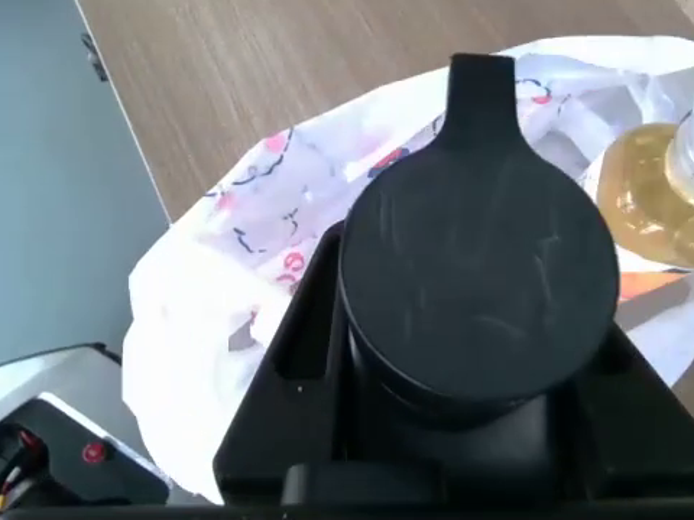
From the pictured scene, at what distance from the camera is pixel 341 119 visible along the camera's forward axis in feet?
0.83

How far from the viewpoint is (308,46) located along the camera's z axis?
35.5 centimetres

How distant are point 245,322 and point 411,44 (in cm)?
26.7

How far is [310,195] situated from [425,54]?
181 millimetres

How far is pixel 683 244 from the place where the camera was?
0.17m

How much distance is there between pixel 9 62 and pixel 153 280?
1.27 m

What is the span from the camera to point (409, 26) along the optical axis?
1.180 ft

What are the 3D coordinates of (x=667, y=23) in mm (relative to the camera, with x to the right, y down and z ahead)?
(261, -193, 359)

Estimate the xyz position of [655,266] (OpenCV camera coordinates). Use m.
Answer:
(0.124, 0.003, 0.179)

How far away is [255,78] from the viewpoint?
0.35 meters

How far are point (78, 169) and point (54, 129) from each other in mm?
120

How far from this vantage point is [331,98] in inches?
13.41

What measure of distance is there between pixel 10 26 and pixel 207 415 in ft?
4.52

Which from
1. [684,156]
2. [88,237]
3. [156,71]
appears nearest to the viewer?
[684,156]

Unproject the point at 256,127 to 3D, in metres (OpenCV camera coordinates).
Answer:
(-0.062, -0.093, 0.334)

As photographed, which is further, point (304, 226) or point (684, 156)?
point (304, 226)

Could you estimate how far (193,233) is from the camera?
210 millimetres

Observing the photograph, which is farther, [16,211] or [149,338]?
[16,211]

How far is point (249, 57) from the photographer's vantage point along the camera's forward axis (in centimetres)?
35.2

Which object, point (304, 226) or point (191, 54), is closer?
point (304, 226)

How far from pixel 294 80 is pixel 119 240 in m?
0.81

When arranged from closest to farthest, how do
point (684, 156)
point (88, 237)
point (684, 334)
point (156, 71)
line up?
point (684, 156) → point (684, 334) → point (156, 71) → point (88, 237)

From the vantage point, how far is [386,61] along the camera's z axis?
0.35 metres
